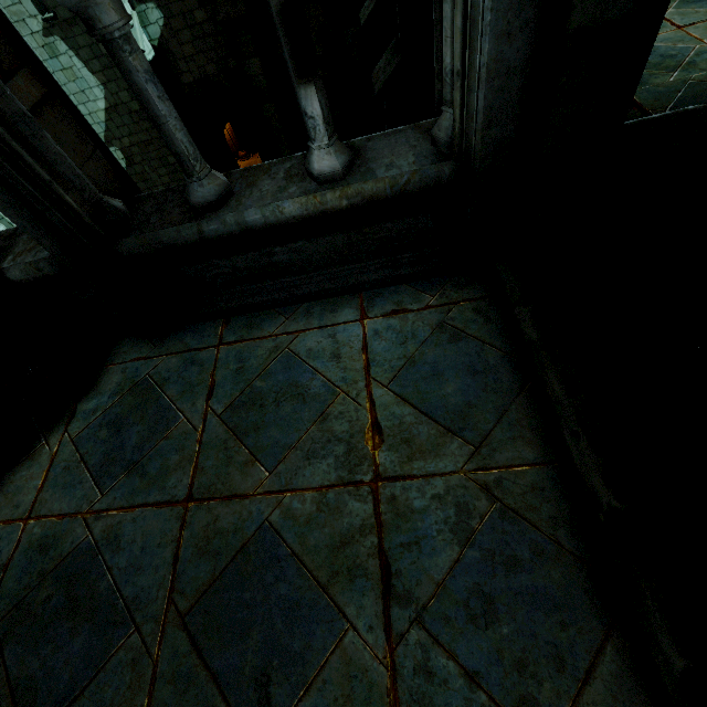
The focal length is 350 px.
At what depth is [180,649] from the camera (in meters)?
2.04

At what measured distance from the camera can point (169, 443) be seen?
282 centimetres

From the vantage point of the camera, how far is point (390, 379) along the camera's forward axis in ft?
8.86

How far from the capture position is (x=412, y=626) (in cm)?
187

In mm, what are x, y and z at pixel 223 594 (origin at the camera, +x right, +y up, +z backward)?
(-789, -1467, -2148)

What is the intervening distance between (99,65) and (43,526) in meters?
14.2

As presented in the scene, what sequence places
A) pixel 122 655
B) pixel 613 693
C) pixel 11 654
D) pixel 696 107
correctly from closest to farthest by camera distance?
pixel 613 693 < pixel 122 655 < pixel 11 654 < pixel 696 107

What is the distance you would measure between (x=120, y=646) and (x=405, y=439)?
2.13 metres

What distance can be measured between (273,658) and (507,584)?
1.33 m

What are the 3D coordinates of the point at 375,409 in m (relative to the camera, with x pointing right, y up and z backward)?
(0.16, -0.41, -2.60)

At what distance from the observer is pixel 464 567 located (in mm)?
1964

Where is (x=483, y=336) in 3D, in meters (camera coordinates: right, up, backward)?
(1.00, 0.13, -2.73)

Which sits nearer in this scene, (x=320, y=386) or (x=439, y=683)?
(x=439, y=683)

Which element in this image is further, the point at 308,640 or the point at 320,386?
the point at 320,386

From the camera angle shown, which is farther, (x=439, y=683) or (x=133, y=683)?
(x=133, y=683)

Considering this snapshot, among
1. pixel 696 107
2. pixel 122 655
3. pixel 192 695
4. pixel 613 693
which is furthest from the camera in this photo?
pixel 696 107

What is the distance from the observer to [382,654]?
184cm

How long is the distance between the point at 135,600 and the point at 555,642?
2426mm

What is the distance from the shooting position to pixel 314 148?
8.04 ft

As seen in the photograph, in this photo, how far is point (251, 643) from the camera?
6.52 ft

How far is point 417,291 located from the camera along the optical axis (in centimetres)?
312

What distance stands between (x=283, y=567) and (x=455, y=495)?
114 cm

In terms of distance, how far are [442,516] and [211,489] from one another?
160 cm
